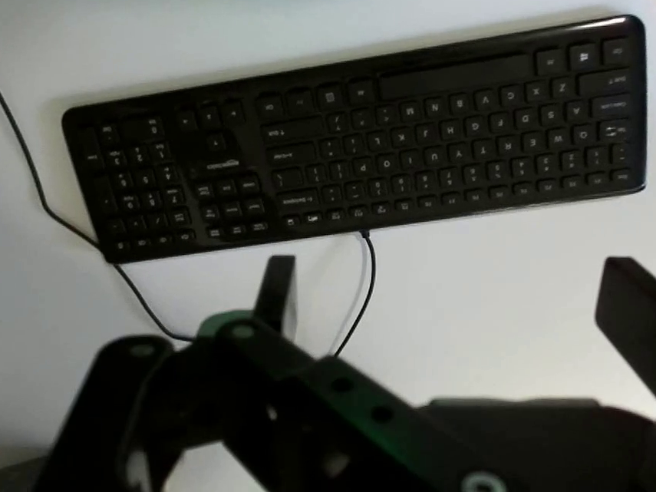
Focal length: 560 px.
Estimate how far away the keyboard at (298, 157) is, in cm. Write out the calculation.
True size ≈ 44.8 cm
Endpoints: (82, 192), (645, 101)
Size in the image = √((645 - 82)² + (192 - 101)²) = 570 px
Depth = focal length · true size / size in the image = 560 · 44.8 / 570 = 44.0 cm
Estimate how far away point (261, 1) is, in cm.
41.9
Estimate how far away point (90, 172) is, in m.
0.464
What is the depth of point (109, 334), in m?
0.548
